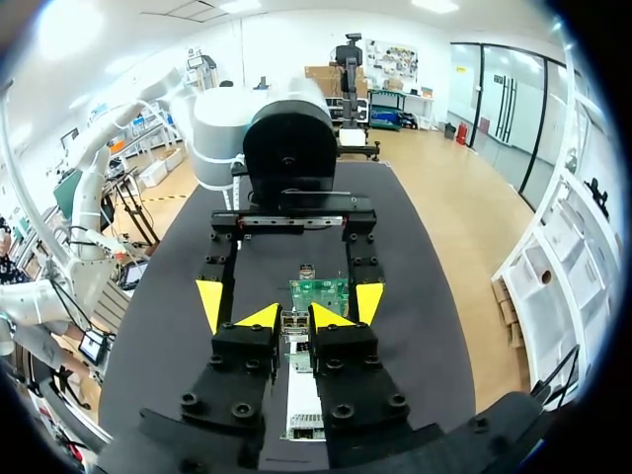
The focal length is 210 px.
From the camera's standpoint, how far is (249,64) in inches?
109.67

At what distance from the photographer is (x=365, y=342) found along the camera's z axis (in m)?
0.071

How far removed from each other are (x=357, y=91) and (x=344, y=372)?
12.019ft

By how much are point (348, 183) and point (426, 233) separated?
27.3 centimetres

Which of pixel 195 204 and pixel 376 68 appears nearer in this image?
pixel 195 204

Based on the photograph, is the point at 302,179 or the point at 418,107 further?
the point at 418,107

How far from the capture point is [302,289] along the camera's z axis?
0.213 metres

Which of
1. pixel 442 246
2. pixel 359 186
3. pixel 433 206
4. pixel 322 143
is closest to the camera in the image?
pixel 322 143

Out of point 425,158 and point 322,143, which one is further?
point 425,158

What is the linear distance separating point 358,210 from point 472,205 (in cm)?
221.5

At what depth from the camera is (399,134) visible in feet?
9.833

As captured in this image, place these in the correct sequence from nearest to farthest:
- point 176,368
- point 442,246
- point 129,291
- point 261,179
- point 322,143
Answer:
1. point 322,143
2. point 261,179
3. point 176,368
4. point 129,291
5. point 442,246

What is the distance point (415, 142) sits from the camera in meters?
2.749

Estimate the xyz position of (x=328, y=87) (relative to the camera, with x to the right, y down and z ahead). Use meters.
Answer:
(0.407, -2.348, 2.819)

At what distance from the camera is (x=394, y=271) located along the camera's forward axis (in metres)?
0.368

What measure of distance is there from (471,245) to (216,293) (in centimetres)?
179.6

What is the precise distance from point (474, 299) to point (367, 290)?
140.2 centimetres

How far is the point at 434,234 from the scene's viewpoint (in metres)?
1.385

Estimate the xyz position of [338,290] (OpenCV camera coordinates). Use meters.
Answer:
(0.037, 0.064, 0.214)

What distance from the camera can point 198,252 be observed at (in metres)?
0.444

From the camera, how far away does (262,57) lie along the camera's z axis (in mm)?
2702

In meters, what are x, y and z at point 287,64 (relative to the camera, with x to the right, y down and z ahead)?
(-0.272, -2.911, 2.797)

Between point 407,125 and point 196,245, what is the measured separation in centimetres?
408.3
